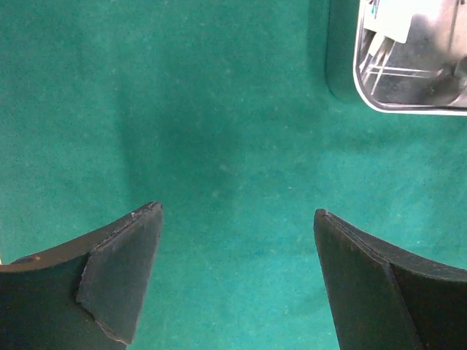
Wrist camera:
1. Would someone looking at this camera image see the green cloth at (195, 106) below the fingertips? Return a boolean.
false
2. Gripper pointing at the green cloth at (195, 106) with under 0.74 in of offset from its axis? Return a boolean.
false
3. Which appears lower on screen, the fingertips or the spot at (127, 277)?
the spot at (127, 277)
